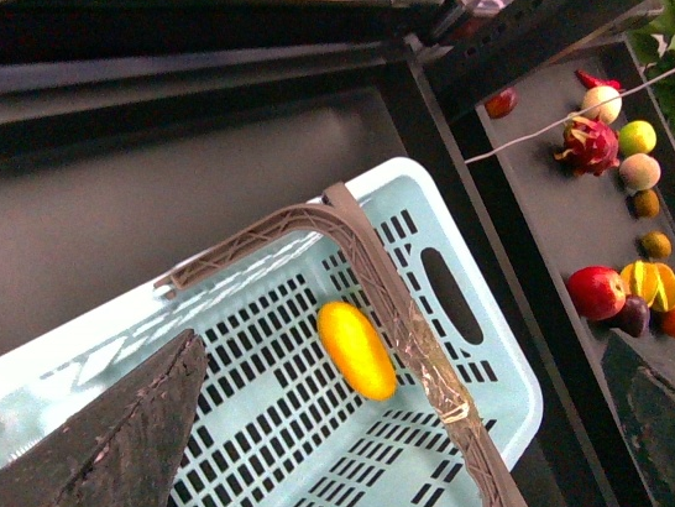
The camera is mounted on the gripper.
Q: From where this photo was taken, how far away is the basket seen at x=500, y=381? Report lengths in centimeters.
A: 49.2
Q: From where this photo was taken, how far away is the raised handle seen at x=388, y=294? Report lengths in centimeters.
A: 24.4
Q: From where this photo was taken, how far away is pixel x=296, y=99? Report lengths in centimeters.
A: 65.1
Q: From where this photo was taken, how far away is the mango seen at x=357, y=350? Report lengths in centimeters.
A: 53.7
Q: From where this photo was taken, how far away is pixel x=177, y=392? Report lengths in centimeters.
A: 8.9
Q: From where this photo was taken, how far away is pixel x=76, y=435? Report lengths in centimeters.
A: 7.0
